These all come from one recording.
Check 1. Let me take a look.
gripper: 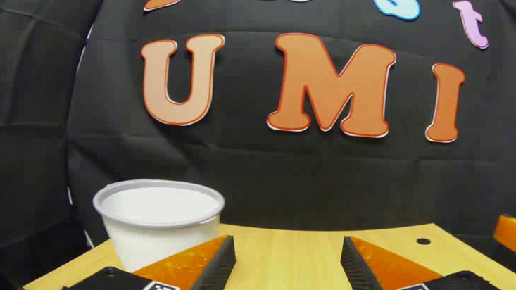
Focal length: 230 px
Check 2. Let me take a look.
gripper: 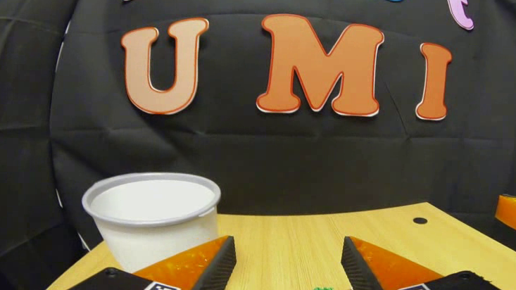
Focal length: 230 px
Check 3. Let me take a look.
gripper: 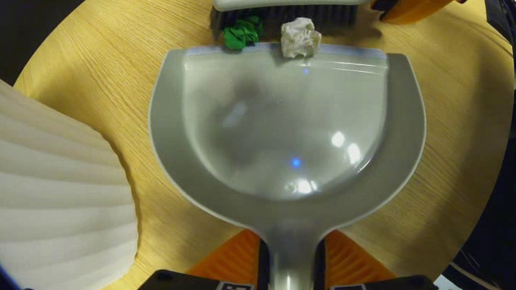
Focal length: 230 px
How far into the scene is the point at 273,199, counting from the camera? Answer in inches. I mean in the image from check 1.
Looks like 26.6 inches.
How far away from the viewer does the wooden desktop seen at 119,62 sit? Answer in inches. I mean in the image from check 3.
About 10.2 inches.
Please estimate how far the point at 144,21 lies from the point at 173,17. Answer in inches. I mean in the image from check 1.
Roughly 5.5 inches in a straight line.
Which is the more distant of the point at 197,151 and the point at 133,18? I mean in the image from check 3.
The point at 133,18 is the more distant one.
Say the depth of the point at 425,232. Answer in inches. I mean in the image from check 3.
Roughly 7.1 inches from the viewpoint.
